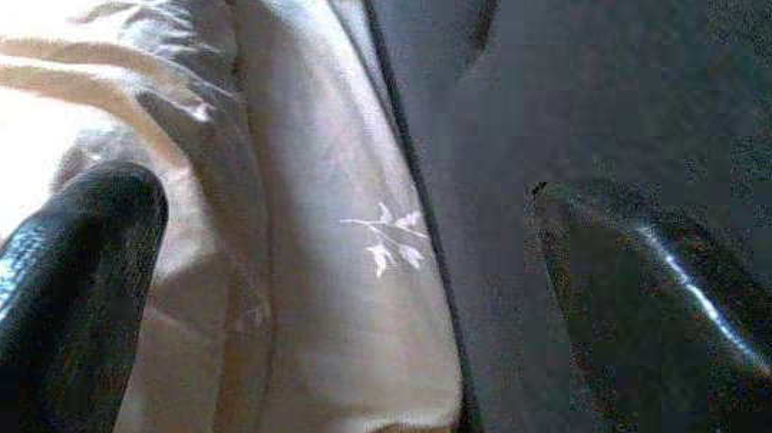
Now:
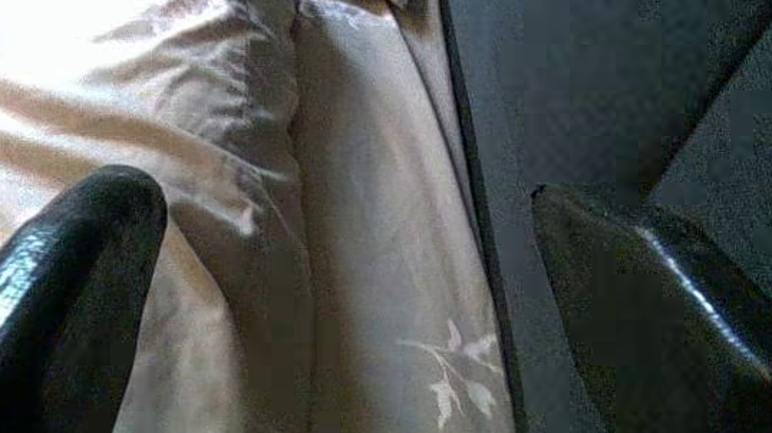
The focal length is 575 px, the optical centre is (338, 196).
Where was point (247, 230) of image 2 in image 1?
[202, 118]
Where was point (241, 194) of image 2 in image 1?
[195, 95]
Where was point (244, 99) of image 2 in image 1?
[190, 33]
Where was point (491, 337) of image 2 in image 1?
[416, 214]
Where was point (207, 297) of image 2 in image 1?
[175, 161]
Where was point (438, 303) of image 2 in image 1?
[370, 192]
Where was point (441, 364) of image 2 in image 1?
[376, 233]
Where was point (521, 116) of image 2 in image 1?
[418, 25]
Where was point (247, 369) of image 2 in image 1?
[213, 210]
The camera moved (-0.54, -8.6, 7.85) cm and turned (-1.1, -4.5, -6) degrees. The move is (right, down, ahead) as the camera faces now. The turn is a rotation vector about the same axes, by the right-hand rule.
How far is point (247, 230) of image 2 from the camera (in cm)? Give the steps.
In image 1: (202, 118)
Lens distortion: small
Corrected for the turn = (202, 118) rotated by (1.1, 4.5, 6) degrees = (258, 97)
Parallax in y = 97 - 230 = -133 px
Pixels from centre = 97 - 196 = -99 px
Depth = (focal length * move down - pixels from centre * move ahead) / parallax = (575 * (-8.6) - (-99) * 7.85) / (-133) = (-4945 - (-777.15)) / (-133) = -4167.85 / (-133) = 31.3 cm
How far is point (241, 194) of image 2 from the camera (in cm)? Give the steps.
In image 1: (195, 95)
Lens distortion: small
Corrected for the turn = (195, 95) rotated by (1.1, 4.5, 6) degrees = (253, 73)
Parallax in y = 73 - 194 = -121 px
Pixels from centre = 73 - 196 = -123 px
Depth = (focal length * move down - pixels from centre * move ahead) / parallax = (575 * (-8.6) - (-123) * 7.85) / (-121) = (-4945 - (-965.55)) / (-121) = -3979.45 / (-121) = 32.9 cm
